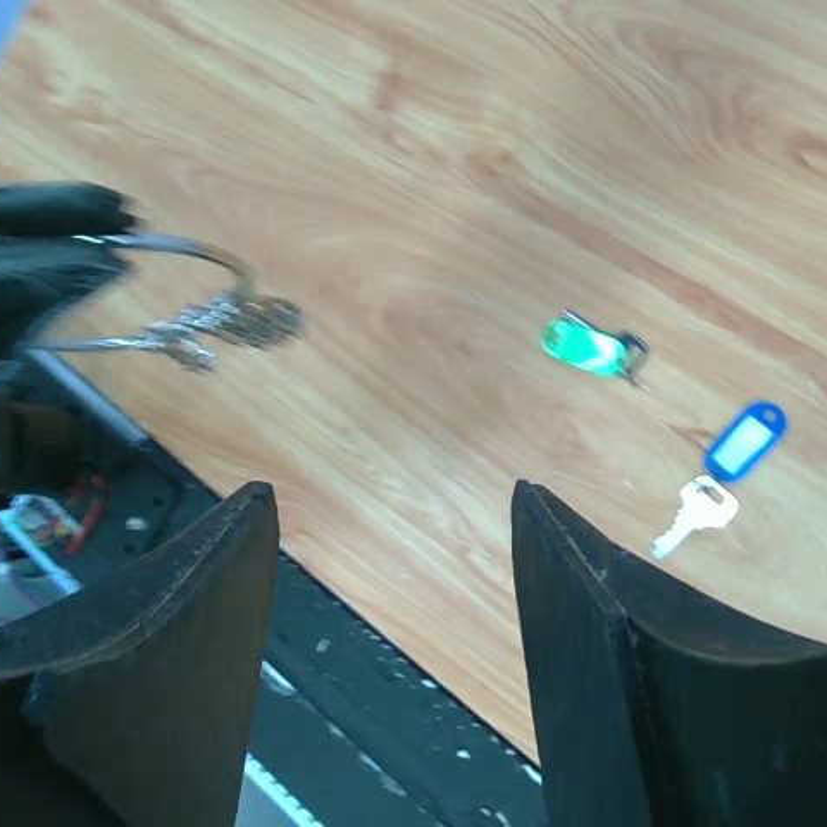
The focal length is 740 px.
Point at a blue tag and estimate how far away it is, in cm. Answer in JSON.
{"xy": [743, 443], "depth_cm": 38.8}
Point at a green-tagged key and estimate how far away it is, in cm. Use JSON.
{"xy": [607, 354], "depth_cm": 41.0}
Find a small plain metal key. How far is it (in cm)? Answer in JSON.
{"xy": [708, 503], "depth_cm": 39.5}
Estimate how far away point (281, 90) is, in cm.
49.8
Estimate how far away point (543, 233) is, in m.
0.433
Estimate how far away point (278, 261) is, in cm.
49.2
